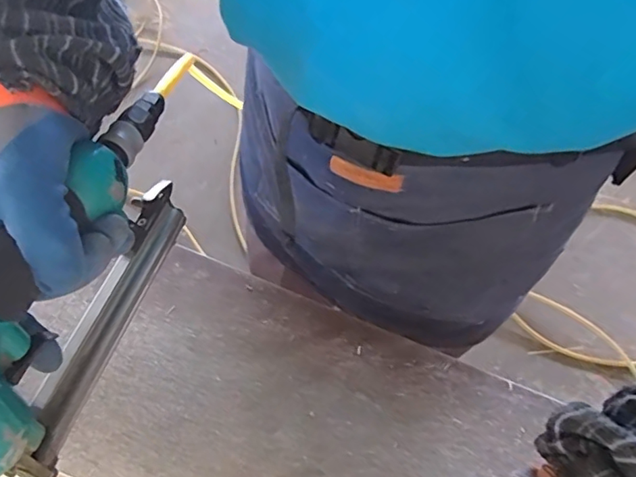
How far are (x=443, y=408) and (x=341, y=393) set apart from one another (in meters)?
0.093

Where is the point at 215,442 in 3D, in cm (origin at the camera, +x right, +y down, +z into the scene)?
(-9.2, 18.1, 44.3)

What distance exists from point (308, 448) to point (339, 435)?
0.100 ft

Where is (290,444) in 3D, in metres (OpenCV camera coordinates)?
(-0.026, 0.183, 0.450)

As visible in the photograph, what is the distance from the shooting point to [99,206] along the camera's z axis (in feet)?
0.972

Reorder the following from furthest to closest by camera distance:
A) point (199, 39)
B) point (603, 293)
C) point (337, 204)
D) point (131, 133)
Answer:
point (199, 39), point (603, 293), point (337, 204), point (131, 133)

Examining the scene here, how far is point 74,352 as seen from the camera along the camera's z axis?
0.311 m

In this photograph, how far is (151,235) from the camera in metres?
0.374

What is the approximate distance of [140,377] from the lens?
18.50 inches

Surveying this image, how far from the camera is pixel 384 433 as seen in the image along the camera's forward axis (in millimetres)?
463

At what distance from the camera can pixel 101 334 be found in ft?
1.072

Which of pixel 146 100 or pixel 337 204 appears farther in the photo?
pixel 337 204

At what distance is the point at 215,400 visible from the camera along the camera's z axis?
464mm

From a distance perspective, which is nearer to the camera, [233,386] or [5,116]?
[5,116]

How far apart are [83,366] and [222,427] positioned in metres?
0.176

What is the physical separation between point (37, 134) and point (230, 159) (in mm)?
1455

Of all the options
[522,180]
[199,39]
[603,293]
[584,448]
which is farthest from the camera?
[199,39]

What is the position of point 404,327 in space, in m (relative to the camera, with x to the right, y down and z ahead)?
(0.108, 0.117, 0.689)

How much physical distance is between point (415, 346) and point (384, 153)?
214mm

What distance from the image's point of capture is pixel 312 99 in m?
0.349

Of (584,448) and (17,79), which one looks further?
(584,448)

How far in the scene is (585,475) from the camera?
0.279m

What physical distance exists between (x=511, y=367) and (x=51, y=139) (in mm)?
1319
